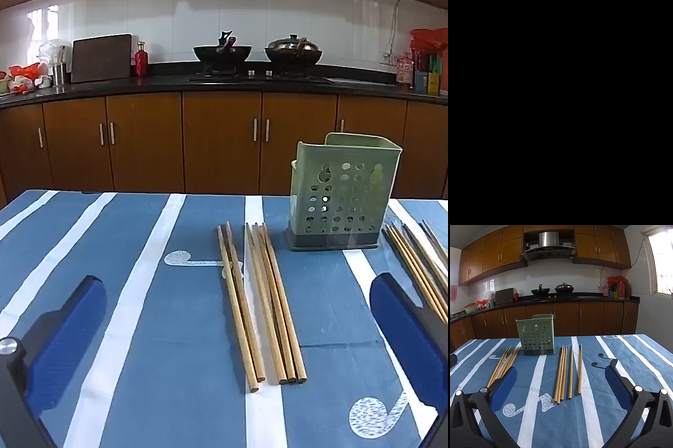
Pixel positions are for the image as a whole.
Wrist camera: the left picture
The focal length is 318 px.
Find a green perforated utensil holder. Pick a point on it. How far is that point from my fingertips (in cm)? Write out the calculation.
Where the fingertips would meet: pixel (239, 273), depth ≈ 13.1 cm
Green perforated utensil holder: pixel (340, 200), depth ≈ 38.5 cm
Forward = object depth - fingertip depth = 38.5 - 13.1 = 25.4 cm
Right of the fingertips ≈ 12.5 cm
Down from the fingertips ≈ -2.3 cm
Distance = √(forward² + right² + down²) = √(25.4² + 12.5² + (-2.3)²) = 28.4 cm
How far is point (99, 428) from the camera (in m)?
0.169
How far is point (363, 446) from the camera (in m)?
0.161
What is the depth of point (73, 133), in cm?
146.4
